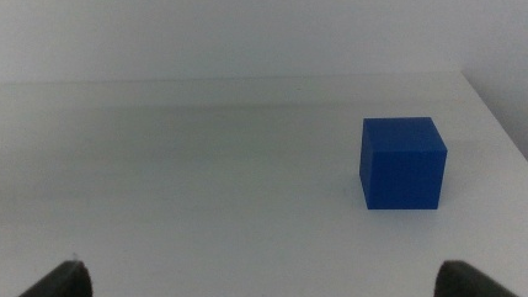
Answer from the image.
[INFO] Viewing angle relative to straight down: 59 deg
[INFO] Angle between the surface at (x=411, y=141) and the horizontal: 3 deg
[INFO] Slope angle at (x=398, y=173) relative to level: 85 deg
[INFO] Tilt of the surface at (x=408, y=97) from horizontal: 0 deg
